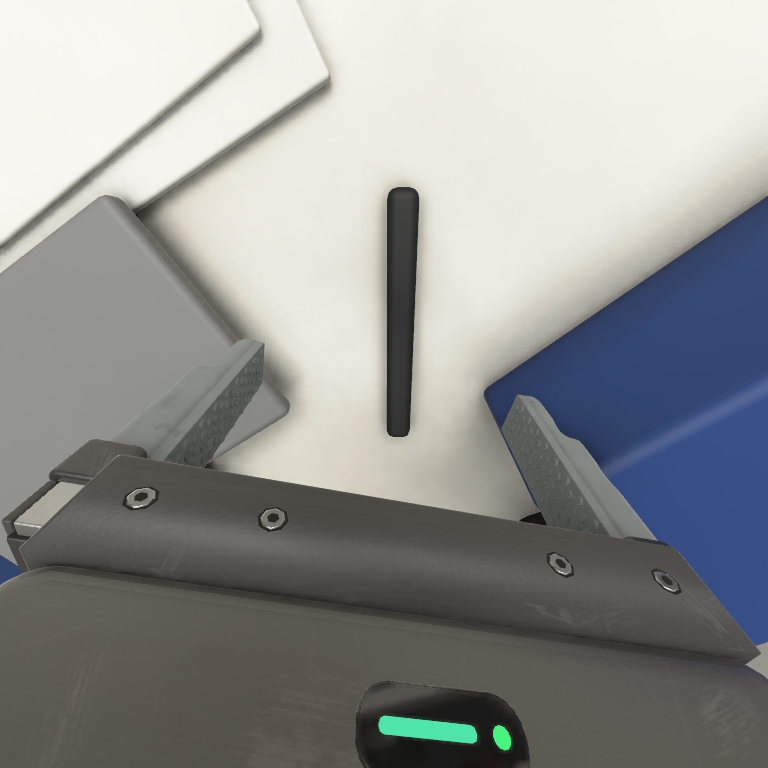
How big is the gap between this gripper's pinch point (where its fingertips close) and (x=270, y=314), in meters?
0.100

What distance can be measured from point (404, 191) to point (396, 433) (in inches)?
5.61

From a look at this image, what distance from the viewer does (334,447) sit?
0.256 meters

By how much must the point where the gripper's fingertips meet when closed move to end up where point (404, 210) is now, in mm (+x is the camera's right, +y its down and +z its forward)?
(7, -87, 16)

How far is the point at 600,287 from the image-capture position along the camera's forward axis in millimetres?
198

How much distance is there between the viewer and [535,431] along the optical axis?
13.1 cm

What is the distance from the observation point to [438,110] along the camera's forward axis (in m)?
0.161

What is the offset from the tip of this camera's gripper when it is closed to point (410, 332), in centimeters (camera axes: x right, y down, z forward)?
(1.3, -3.2, 4.7)

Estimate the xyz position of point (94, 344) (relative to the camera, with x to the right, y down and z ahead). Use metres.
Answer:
(-0.153, -0.021, 0.183)

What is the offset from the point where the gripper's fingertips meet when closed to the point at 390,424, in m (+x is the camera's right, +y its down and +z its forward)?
(0.002, 0.025, 0.077)

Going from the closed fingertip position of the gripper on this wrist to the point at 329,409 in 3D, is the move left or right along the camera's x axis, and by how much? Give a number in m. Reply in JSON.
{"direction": "left", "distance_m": 0.041}

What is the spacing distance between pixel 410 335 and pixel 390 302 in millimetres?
23

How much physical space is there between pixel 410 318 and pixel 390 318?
0.037 ft

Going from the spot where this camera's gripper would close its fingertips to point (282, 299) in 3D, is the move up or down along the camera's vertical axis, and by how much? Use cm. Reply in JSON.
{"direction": "up", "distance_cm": 5.2}

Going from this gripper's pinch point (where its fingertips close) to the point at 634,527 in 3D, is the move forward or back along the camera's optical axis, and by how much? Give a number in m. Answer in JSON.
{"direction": "back", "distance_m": 0.061}

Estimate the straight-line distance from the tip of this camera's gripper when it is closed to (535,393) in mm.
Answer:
88

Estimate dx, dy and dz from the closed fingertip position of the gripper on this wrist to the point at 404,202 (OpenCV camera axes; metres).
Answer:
(0.007, -0.090, 0.015)

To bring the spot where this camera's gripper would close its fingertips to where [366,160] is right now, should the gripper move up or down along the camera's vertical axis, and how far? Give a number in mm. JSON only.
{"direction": "up", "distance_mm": 112}

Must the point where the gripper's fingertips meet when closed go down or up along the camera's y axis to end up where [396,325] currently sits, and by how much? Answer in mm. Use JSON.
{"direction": "up", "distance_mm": 35}

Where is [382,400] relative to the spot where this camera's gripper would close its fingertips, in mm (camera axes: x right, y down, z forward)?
(-4, 9, 83)
